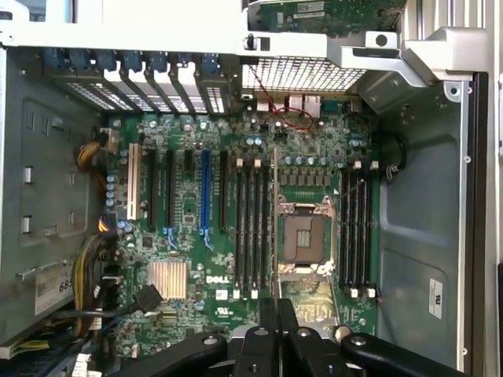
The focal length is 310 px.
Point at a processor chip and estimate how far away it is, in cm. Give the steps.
Location: (302, 231)
Endpoints: (302, 215), (302, 263)
Apparent size = 263 - 215 = 48 px
Physical size: about 5.7 cm
Distance from the camera = focal length * physical size / apparent size = 310 * 5.7 / 48 = 36.8 cm
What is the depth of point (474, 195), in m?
0.220
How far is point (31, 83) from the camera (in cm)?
23.6
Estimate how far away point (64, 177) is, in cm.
28.5
